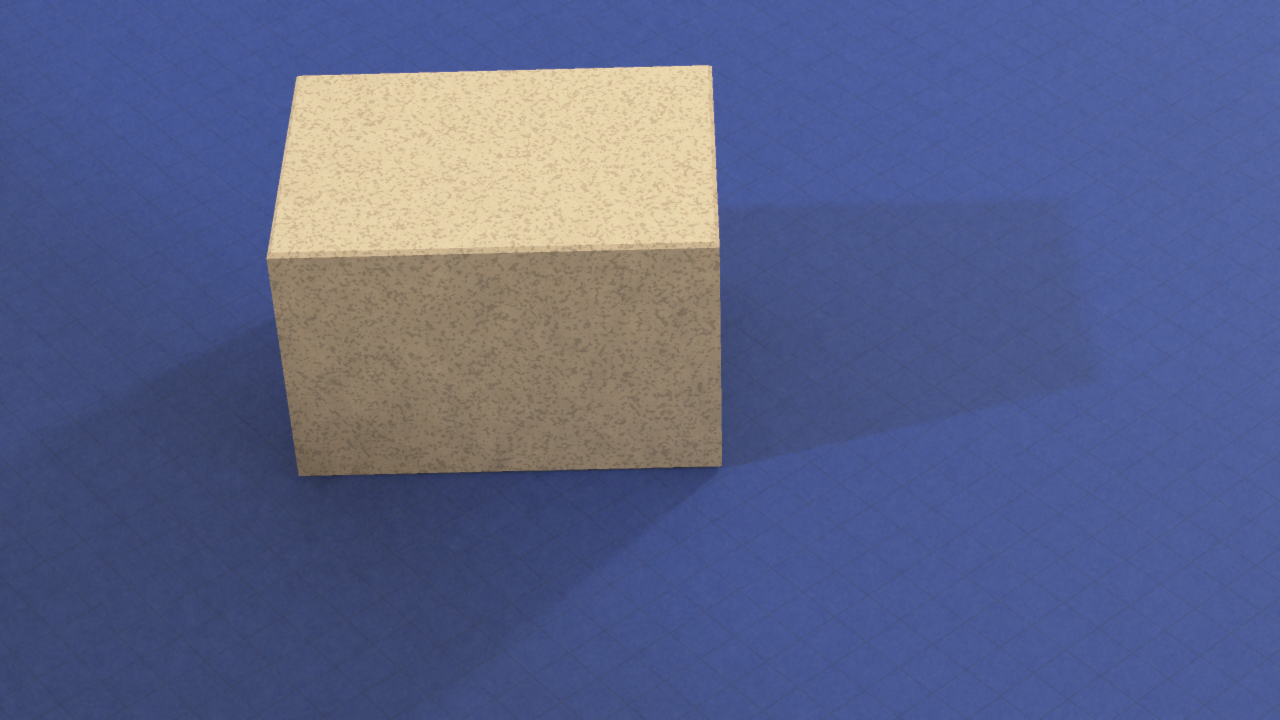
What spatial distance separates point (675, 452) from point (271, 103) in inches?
6.34

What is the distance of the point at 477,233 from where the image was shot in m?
0.503

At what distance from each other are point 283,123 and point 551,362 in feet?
0.468

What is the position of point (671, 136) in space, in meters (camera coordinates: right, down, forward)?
(0.006, -0.043, 0.525)

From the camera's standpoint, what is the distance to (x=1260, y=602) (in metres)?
0.502

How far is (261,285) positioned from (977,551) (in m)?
0.170

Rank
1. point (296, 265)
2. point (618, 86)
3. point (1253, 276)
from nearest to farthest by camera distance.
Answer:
point (296, 265)
point (618, 86)
point (1253, 276)

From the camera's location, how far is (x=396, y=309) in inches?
20.00

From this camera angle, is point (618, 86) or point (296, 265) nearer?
point (296, 265)

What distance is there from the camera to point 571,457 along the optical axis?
1.746ft

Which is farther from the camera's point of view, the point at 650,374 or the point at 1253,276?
the point at 1253,276

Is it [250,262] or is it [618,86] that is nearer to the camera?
[618,86]

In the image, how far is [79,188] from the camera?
0.612 metres

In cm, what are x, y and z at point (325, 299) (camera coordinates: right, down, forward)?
(-5.9, -1.1, 50.6)

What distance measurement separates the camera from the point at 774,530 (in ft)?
1.708

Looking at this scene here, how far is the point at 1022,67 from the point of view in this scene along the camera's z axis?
2.096 feet

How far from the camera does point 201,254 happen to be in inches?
23.32

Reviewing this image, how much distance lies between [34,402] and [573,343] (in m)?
0.120

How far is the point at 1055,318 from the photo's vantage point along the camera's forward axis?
1.861ft

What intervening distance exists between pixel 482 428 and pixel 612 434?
25 millimetres

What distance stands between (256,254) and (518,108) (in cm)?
8.8

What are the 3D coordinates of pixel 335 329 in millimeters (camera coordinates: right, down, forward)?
(-58, -6, 511)

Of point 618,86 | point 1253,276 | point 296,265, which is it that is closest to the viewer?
point 296,265
